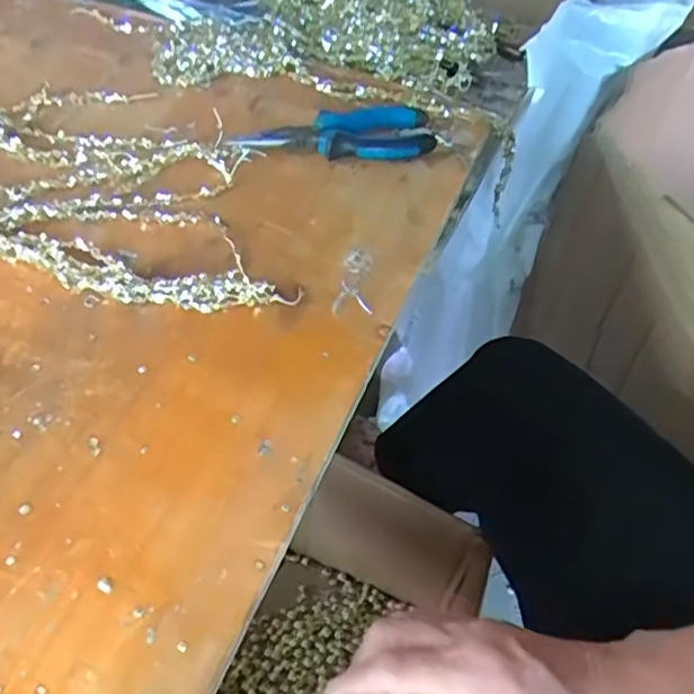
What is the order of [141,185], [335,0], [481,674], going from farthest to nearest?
[335,0] > [141,185] > [481,674]

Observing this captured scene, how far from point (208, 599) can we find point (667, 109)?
2.665ft

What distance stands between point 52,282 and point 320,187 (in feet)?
0.64

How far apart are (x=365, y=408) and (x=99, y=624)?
746 millimetres

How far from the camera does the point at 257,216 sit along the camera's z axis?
18.39 inches

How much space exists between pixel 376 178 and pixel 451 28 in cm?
18.9

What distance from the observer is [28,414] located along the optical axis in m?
0.36

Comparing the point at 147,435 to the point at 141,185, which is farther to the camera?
the point at 141,185

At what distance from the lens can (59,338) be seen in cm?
39.9

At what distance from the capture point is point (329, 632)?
2.763 feet

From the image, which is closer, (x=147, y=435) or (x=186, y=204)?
(x=147, y=435)

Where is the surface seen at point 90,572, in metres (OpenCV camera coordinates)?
(-0.123, 0.108, 0.316)

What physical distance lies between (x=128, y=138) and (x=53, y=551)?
324mm

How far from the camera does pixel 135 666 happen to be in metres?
0.29

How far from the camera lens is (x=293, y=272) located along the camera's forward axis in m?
0.44

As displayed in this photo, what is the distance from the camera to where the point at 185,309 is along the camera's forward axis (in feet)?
1.35

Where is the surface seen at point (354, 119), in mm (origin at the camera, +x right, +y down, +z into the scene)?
(6, -173, 502)

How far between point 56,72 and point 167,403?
0.35 m

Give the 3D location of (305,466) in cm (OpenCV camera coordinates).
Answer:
(-2.2, 6.5, 35.8)

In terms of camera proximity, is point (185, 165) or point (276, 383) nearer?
point (276, 383)

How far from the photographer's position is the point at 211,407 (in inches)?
14.71

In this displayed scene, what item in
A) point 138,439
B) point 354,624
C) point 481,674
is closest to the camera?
point 481,674

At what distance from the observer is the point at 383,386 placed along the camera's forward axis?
41.56 inches
